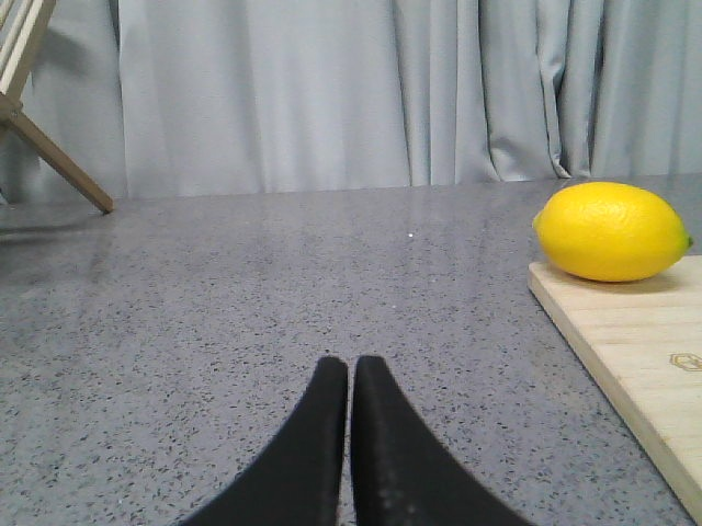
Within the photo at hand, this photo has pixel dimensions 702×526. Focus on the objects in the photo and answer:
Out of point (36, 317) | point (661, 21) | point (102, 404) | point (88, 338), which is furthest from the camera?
point (661, 21)

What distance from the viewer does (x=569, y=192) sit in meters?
0.36

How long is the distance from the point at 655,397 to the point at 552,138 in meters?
0.49

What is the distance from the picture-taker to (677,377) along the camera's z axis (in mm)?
256

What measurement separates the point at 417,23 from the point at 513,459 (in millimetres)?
552

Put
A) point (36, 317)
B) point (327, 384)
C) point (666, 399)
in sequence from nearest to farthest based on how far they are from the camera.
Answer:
point (327, 384), point (666, 399), point (36, 317)

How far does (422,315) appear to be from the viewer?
0.37 meters

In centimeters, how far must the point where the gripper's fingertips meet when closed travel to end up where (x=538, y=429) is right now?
17.2

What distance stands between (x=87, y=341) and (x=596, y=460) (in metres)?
0.30

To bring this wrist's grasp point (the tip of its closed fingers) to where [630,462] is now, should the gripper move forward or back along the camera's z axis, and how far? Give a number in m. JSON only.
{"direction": "forward", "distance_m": 0.115}

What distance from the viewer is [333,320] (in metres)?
0.37

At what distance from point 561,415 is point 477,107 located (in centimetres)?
48.7

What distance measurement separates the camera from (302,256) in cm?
48.7

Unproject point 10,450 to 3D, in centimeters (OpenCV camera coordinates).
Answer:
(-16.2, 10.0, 25.9)

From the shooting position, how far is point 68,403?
292 mm

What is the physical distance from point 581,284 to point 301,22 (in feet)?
1.54

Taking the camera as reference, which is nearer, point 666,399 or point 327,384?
point 327,384

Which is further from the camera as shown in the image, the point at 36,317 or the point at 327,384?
the point at 36,317

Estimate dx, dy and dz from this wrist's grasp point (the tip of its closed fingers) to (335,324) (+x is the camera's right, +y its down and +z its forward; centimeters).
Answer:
(-1.1, 2.3, 24.5)

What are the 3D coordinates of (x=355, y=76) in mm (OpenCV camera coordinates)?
(5, -204, 672)

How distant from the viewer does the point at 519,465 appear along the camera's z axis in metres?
0.23

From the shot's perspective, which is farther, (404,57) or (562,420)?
(404,57)

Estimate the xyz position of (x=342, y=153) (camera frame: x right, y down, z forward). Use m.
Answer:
(-0.012, -0.114, 0.705)

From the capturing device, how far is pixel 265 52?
66.9 centimetres

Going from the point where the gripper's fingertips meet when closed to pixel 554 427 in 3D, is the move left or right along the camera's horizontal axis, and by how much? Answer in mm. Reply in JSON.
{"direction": "right", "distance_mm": 95}

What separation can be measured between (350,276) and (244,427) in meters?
0.19

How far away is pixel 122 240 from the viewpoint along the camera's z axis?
0.56 meters
